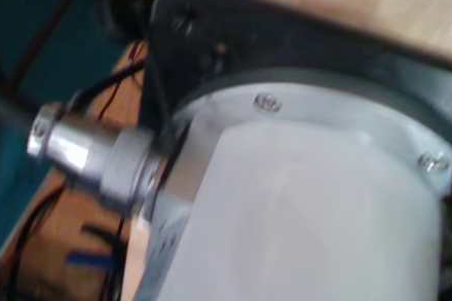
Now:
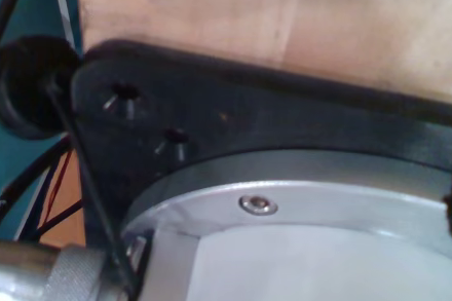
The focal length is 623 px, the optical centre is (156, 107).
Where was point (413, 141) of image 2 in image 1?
[378, 66]
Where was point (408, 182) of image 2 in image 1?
[370, 92]
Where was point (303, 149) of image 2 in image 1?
[304, 65]
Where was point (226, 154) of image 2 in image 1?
[251, 65]
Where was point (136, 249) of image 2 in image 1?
[178, 129]
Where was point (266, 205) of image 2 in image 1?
[273, 103]
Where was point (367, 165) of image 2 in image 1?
[345, 79]
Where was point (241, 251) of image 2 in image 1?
[252, 132]
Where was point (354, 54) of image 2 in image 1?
[346, 1]
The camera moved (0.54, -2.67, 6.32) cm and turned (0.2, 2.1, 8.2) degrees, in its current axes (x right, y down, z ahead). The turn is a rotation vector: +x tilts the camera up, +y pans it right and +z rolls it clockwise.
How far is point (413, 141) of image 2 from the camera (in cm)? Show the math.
Same point in image 1: (378, 66)
Lens distortion: small
Without the rotation = (378, 66) rotated by (-0.2, -2.1, -8.2) degrees = (345, 39)
Parallax in y = 39 - 141 = -102 px
Pixels from centre = 39 - 107 = -68 px
Depth = (focal length × move down - pixels from centre × move ahead) / parallax = (623 × (-2.67) - (-68) × 6.32) / (-102) = (-1663.41 - (-429.76)) / (-102) = -1233.65 / (-102) = 12.1 cm
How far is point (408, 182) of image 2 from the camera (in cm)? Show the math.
Same point in image 1: (370, 92)
Lens distortion: small
Without the rotation = (370, 92) rotated by (-0.2, -2.1, -8.2) degrees = (341, 66)
Parallax in y = 66 - 182 = -116 px
Pixels from centre = 66 - 107 = -41 px
Depth = (focal length × move down - pixels from centre × move ahead) / parallax = (623 × (-2.67) - (-41) × 6.32) / (-116) = (-1663.41 - (-259.12)) / (-116) = -1404.29 / (-116) = 12.1 cm
